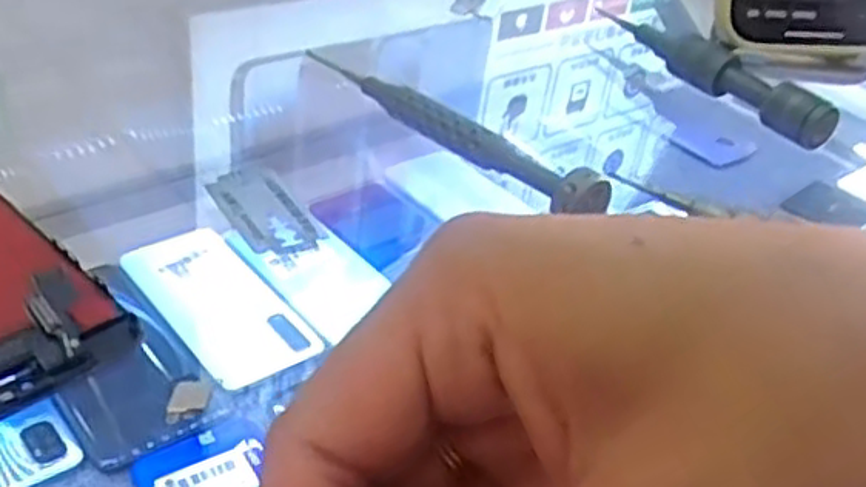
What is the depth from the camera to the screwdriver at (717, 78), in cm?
34.4
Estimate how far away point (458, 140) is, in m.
0.281
